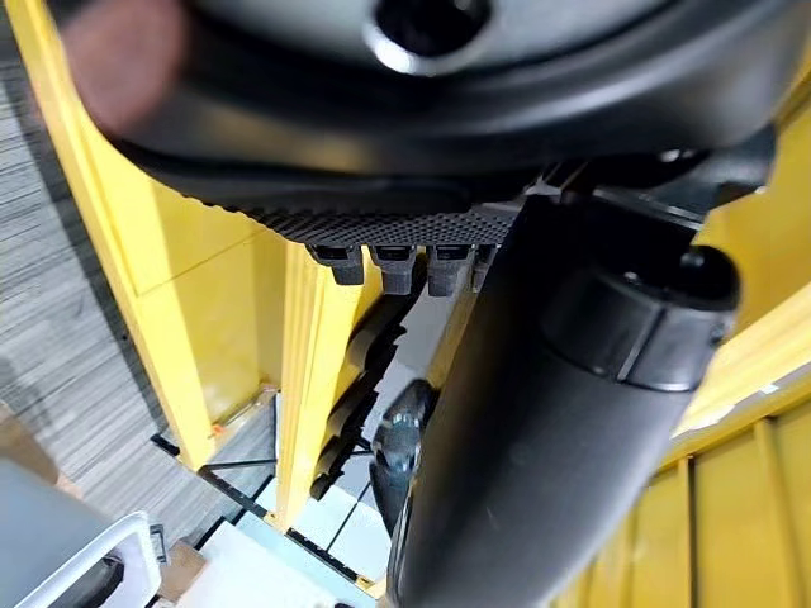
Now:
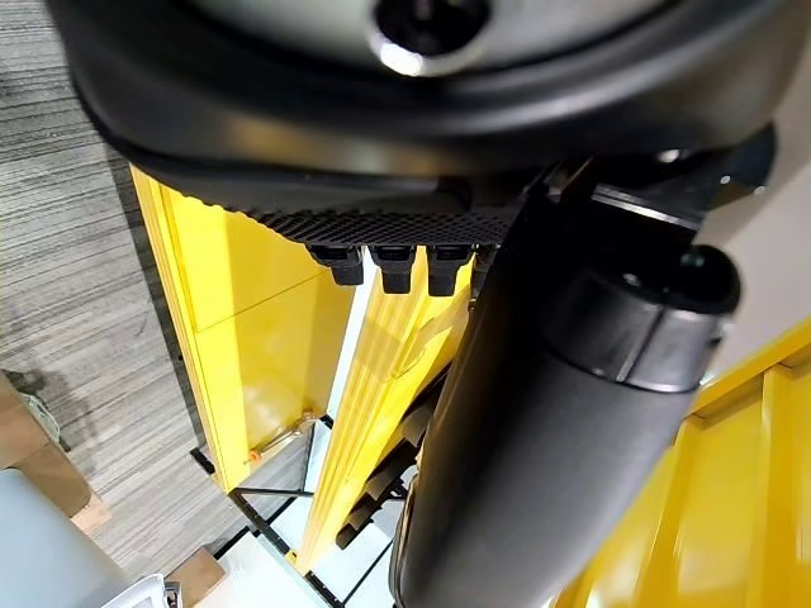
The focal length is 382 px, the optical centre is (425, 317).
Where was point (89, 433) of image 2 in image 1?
[44, 422]
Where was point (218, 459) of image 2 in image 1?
[181, 438]
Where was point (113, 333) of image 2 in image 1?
[52, 314]
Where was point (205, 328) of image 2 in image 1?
[147, 293]
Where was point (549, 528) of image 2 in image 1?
on the gripper
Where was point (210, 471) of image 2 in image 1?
[175, 453]
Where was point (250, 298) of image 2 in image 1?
[188, 261]
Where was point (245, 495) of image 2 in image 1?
[215, 471]
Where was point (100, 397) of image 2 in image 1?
[49, 382]
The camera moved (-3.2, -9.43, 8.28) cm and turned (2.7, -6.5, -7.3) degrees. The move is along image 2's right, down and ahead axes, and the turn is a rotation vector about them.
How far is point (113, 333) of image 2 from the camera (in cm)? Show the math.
In image 1: (52, 314)
Lens distortion: small
Without the rotation = (52, 314) rotated by (-2.7, 6.5, 7.3) degrees = (131, 291)
Parallax in y = 291 - 333 = -42 px
Pixels from centre = 291 - 317 = -26 px
Depth = (focal length × move down - pixels from centre × move ahead) / parallax = (382 × (-9.43) - (-26) × 8.28) / (-42) = (-3602.26 - (-215.28)) / (-42) = -3386.98 / (-42) = 80.6 cm
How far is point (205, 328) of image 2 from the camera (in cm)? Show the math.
In image 1: (147, 293)
Lens distortion: small
Without the rotation = (147, 293) rotated by (-2.7, 6.5, 7.3) degrees = (213, 282)
Parallax in y = 282 - 328 = -46 px
Pixels from centre = 282 - 317 = -35 px
Depth = (focal length × move down - pixels from centre × move ahead) / parallax = (382 × (-9.43) - (-35) × 8.28) / (-46) = (-3602.26 - (-289.8)) / (-46) = -3312.46 / (-46) = 72.0 cm
